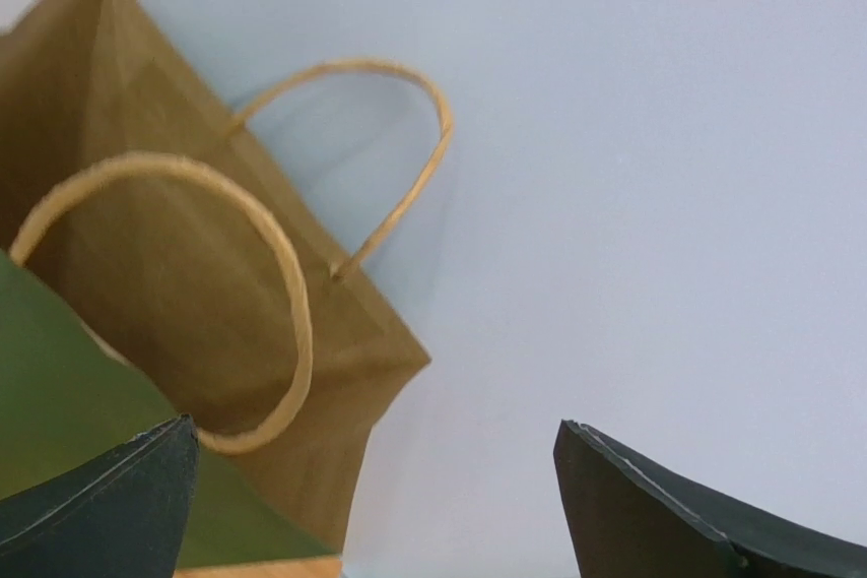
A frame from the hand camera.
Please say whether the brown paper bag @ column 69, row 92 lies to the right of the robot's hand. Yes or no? no
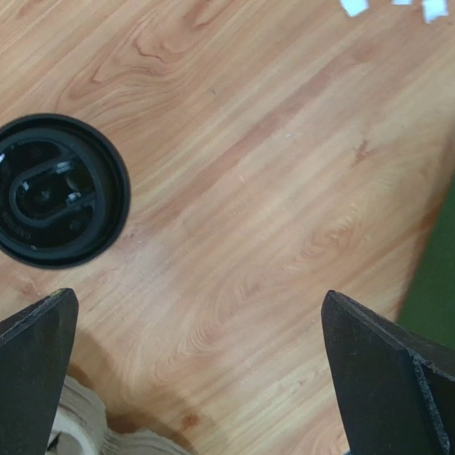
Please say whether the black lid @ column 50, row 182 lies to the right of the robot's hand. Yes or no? no
